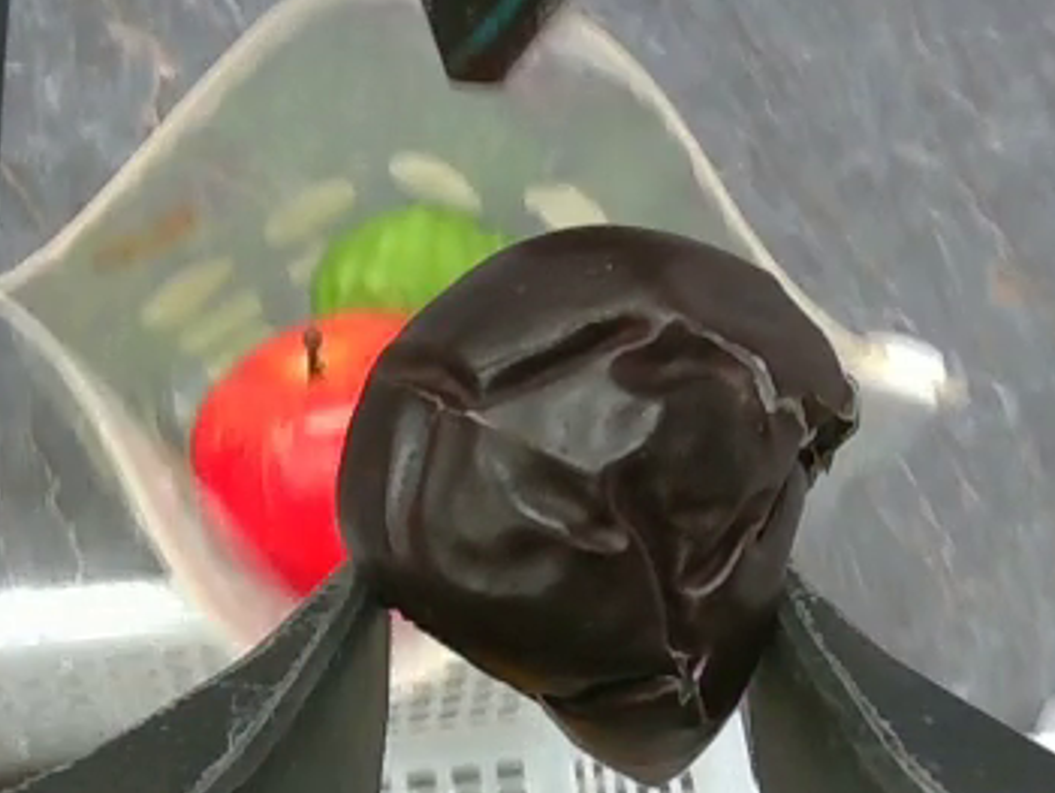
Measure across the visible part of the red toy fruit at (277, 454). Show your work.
Actual span ≈ 5.5 cm
Opposite edges: (253, 551), (311, 323)
Apparent span = √((311 − 253)² + (551 − 323)²) = 235 px
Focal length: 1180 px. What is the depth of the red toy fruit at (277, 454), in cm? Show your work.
Distance from the camera = focal length × actual span ÷ apparent span = 1180 × 5.5 ÷ 235 = 27.6 cm
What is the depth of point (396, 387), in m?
0.129
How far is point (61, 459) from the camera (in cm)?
43.4
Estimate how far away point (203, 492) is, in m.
0.273
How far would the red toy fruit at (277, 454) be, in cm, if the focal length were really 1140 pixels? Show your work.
Distance from the camera = focal length × actual span ÷ apparent span = 1140 × 5.5 ÷ 235 = 26.7 cm
